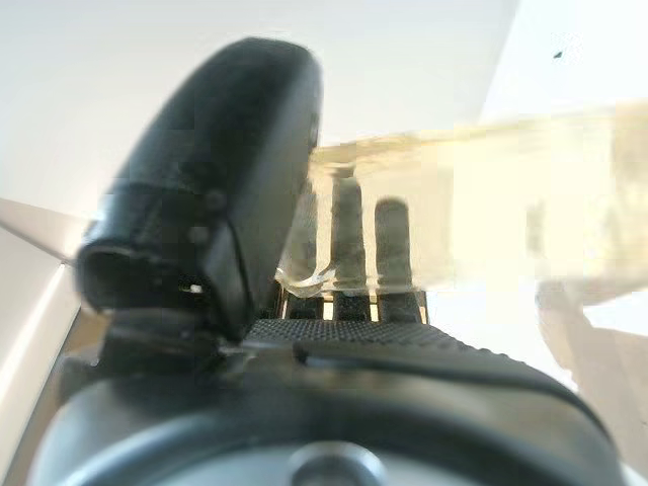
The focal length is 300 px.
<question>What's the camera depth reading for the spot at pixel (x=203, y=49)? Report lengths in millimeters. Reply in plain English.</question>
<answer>Looking through the camera, the spot at pixel (x=203, y=49) is about 270 mm away.</answer>
